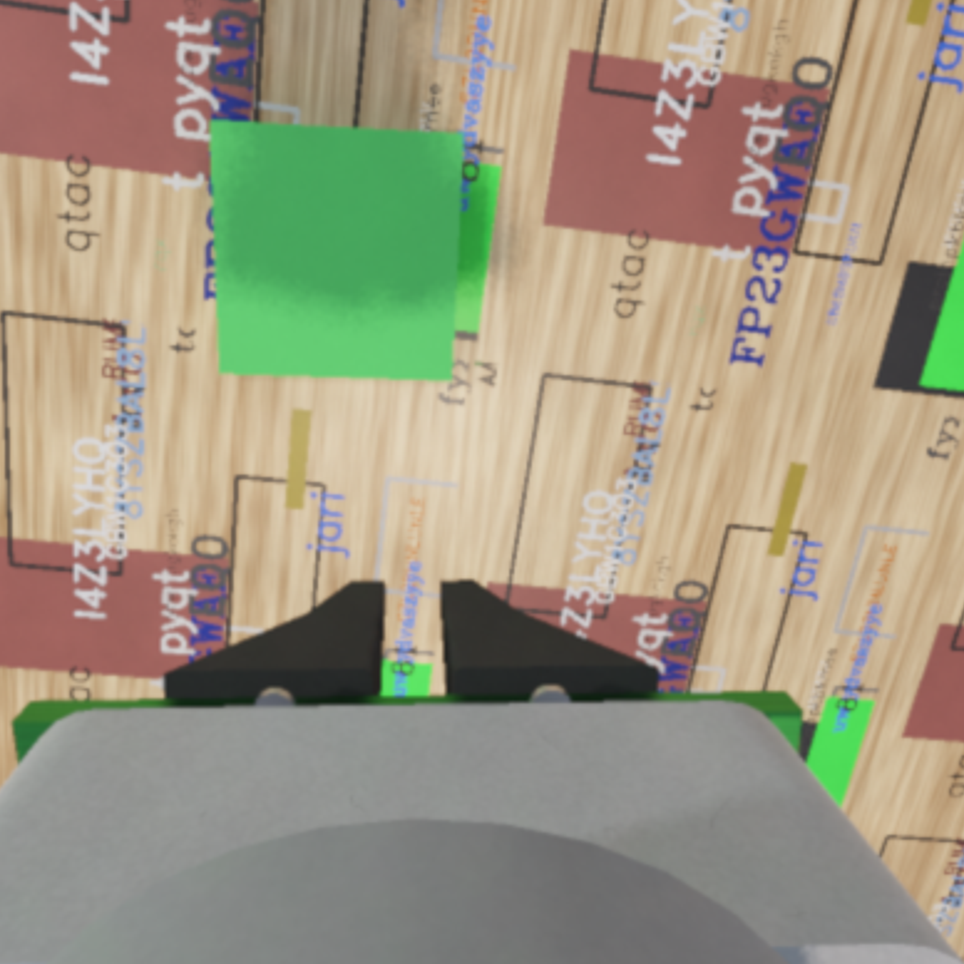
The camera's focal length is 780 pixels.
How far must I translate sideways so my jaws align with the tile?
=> left by 3.0 centimetres
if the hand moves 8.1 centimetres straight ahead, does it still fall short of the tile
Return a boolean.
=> true
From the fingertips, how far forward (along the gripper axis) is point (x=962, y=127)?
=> 19.4 centimetres
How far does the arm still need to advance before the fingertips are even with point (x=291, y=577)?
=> 19.4 centimetres
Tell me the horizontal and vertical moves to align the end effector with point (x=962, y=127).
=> right by 22.5 centimetres, up by 11.8 centimetres
